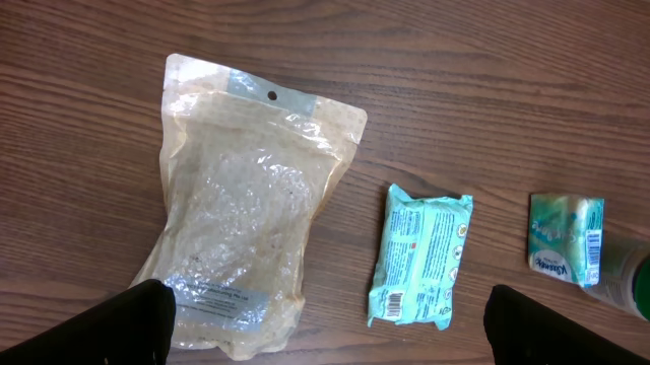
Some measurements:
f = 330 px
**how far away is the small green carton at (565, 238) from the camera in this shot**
28.5 cm.

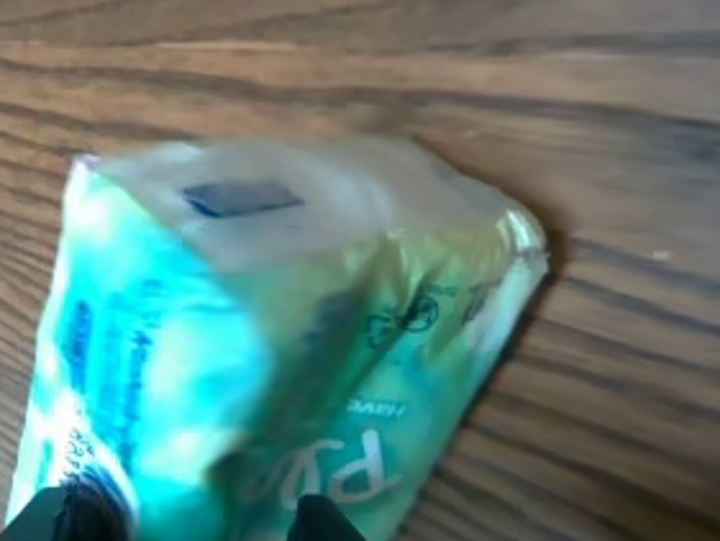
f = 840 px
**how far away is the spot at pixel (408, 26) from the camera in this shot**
11.0 cm.

